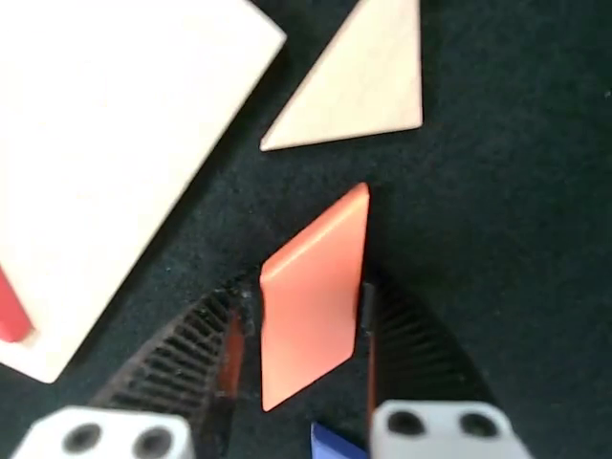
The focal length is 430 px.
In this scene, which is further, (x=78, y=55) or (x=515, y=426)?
(x=515, y=426)

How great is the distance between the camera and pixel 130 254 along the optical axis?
114mm

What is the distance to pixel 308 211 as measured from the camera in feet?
0.36

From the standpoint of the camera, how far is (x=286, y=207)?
11.0 cm

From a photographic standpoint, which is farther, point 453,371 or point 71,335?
point 71,335

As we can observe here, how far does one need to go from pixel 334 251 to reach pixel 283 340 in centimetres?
3.2

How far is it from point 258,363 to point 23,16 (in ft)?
0.35

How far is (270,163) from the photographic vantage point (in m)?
0.10

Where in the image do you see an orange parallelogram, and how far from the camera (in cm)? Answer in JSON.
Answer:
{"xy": [314, 305], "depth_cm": 11.7}

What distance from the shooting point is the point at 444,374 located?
0.09 m

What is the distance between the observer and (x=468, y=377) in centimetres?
8.6

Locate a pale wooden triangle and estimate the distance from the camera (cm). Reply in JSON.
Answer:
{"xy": [368, 80], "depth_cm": 9.1}

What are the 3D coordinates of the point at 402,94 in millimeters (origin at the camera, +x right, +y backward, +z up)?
(22, -92, 27)

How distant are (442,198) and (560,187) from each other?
0.03 metres

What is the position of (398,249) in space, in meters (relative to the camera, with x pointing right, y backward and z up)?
(0.026, -0.115, -0.007)

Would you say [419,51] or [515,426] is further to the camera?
[515,426]

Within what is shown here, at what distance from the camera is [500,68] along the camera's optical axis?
9.4 centimetres

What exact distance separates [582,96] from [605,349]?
0.262 feet

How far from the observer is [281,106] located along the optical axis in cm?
9.8
